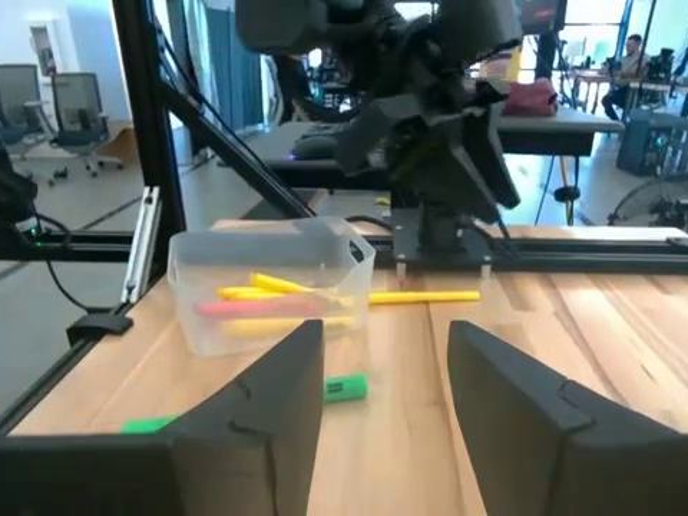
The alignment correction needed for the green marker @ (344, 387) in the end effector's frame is 1 cm left and 17 cm down.
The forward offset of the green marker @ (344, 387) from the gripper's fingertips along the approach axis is 22 cm.
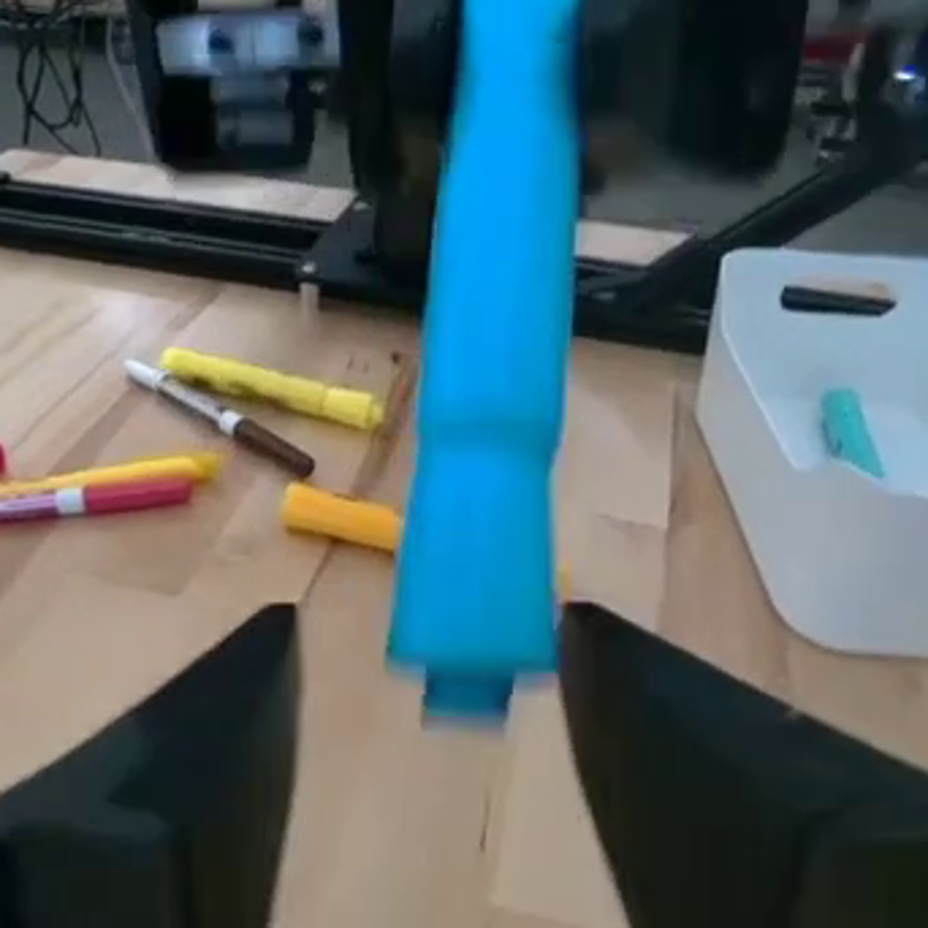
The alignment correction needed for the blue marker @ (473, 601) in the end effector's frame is 0 cm right and 2 cm up.
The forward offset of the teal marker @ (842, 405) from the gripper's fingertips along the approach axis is 33 cm.
